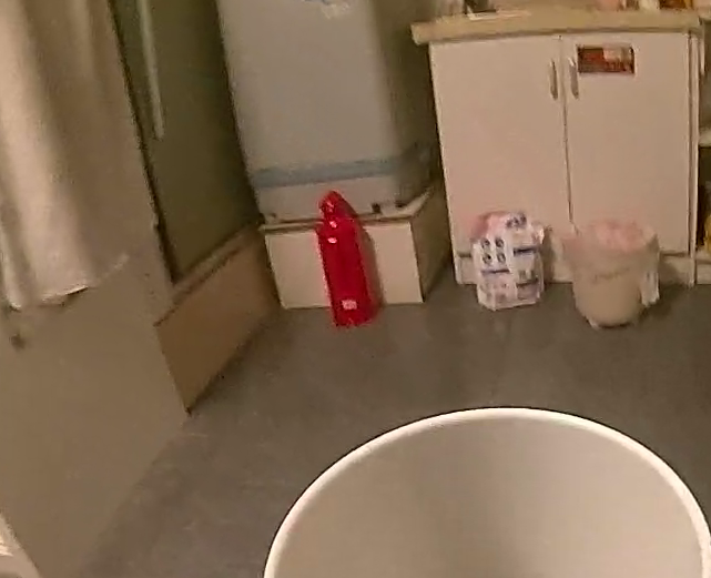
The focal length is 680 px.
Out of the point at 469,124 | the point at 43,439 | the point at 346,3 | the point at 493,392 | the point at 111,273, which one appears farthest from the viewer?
the point at 469,124

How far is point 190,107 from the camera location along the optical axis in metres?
1.823

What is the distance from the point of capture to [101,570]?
123.9 cm

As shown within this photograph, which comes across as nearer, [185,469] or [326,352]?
[185,469]

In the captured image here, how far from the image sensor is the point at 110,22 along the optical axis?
138.0cm

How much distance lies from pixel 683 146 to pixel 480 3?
2.598ft

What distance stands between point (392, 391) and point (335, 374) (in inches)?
7.41

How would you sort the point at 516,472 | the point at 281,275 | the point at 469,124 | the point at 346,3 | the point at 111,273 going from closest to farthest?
1. the point at 516,472
2. the point at 111,273
3. the point at 346,3
4. the point at 469,124
5. the point at 281,275

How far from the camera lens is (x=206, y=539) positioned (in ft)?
4.156

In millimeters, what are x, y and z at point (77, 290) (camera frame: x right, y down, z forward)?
(-555, -21, 1290)

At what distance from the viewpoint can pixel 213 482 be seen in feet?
4.697

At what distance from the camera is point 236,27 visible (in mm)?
1835

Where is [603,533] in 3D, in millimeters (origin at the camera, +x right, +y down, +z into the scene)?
(44, 43, 110)

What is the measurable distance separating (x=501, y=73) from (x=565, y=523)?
1.802 m

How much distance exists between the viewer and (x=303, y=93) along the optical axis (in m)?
1.864

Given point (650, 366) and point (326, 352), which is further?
point (326, 352)

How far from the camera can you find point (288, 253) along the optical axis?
2080mm

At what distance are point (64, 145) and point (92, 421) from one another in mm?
566

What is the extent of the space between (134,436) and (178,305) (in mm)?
377

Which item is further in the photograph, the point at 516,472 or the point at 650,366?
the point at 650,366

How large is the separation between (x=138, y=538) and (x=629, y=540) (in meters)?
1.384

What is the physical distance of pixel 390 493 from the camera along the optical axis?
0.116 m

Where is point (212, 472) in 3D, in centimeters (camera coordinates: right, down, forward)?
(-32.7, 39.1, 146.8)
